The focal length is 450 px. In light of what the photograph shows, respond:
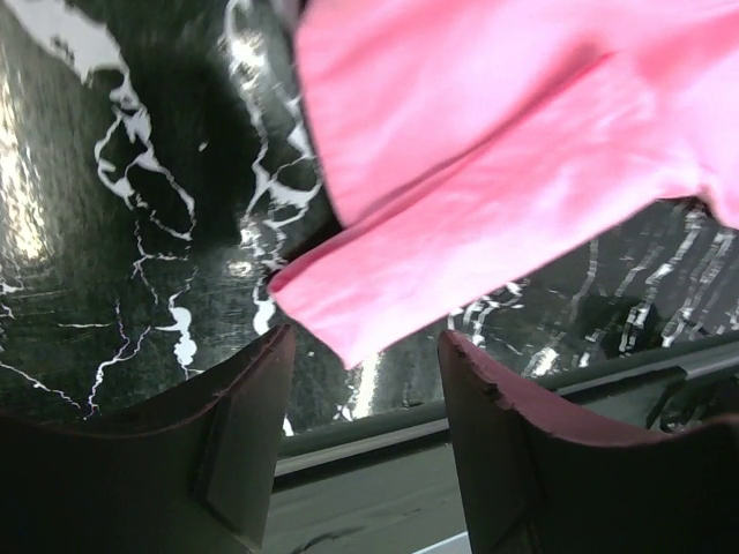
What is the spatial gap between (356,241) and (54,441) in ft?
0.467

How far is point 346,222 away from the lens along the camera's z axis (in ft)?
0.587

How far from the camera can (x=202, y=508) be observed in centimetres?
7.1

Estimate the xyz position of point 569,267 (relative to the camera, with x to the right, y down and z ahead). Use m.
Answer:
(0.119, -0.008, 0.269)

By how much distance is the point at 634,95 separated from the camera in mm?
188

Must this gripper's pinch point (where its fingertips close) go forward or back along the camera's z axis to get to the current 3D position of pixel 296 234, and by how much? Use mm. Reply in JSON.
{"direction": "forward", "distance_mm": 31}

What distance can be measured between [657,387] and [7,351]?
0.474 meters

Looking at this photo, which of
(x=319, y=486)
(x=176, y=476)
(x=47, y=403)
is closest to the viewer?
(x=176, y=476)

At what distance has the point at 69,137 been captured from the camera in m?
0.132

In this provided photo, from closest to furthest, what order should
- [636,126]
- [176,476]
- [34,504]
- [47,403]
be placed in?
1. [34,504]
2. [176,476]
3. [47,403]
4. [636,126]

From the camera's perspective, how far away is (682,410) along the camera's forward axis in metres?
0.445

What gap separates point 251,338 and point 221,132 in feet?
0.286

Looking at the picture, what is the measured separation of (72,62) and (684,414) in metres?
0.552

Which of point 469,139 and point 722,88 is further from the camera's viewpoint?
point 722,88

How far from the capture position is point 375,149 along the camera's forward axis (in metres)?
0.172

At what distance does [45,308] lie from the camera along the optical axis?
0.153 meters

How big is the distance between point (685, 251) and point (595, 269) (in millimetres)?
93

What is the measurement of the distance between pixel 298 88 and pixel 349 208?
0.047 metres

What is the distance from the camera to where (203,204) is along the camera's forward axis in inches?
6.25

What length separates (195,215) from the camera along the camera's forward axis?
0.159 meters

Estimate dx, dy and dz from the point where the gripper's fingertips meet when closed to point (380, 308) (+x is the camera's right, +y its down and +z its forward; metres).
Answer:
(0.006, -0.007, 0.050)

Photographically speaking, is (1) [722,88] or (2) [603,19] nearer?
(2) [603,19]

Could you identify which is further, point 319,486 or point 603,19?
point 319,486

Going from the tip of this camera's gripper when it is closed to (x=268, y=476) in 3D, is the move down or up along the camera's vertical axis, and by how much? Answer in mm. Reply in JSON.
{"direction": "down", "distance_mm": 31}

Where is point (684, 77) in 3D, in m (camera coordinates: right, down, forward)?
(0.138, -0.090, 0.197)

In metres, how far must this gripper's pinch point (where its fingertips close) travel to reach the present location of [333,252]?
0.045

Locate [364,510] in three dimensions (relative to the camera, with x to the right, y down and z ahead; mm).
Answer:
(-5, 152, 296)
